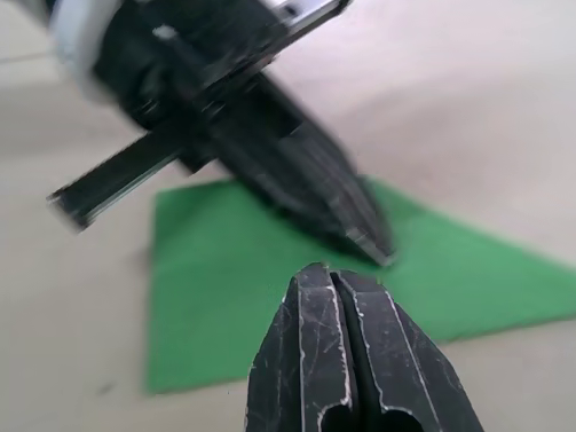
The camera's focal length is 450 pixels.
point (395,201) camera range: 6.8 inches
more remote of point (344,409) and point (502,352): point (502,352)
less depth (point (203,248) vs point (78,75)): point (78,75)
